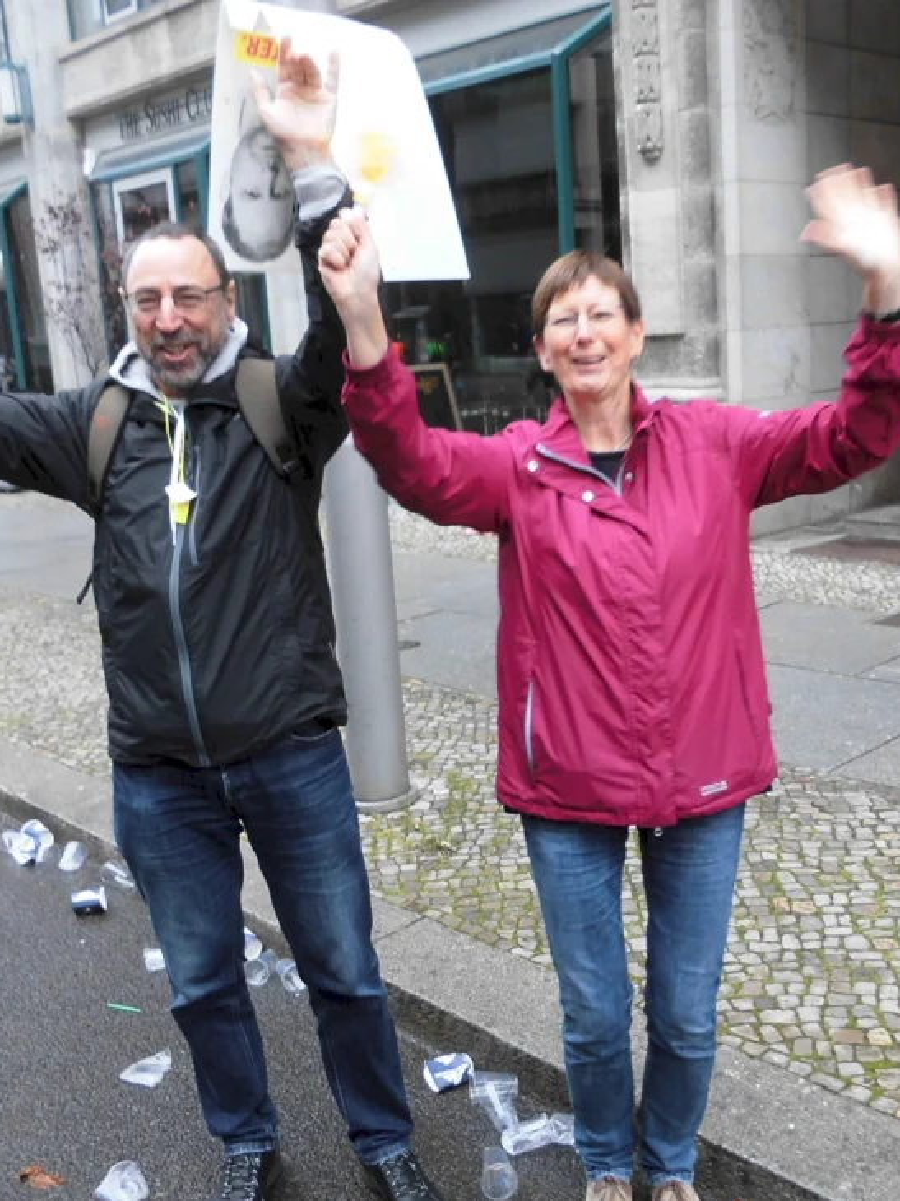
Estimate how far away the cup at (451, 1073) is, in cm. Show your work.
Opposite edges: (421, 1073), (474, 1073)
Actual size ≈ 11.1 cm
Size in pixels = 474 − 421 = 53 px
Focal length ≈ 1260 px
Depth = focal length × actual size ÷ size in pixels = 1260 × 11.1 ÷ 53 = 263.9 cm
